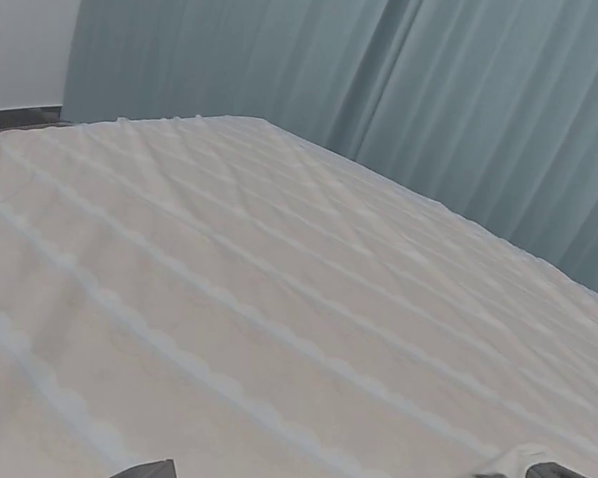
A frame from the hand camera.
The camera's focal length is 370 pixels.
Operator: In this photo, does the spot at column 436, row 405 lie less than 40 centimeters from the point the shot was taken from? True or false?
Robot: True
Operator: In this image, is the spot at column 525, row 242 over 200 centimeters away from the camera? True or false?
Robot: False
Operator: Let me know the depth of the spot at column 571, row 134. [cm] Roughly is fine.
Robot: It's roughly 96 centimeters from the lens.
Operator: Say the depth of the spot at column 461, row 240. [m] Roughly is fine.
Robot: Maybe 0.70 meters.
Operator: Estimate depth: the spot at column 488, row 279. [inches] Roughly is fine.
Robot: Its depth is about 22 inches.
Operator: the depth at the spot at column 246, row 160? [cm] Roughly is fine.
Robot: That's 67 centimeters.
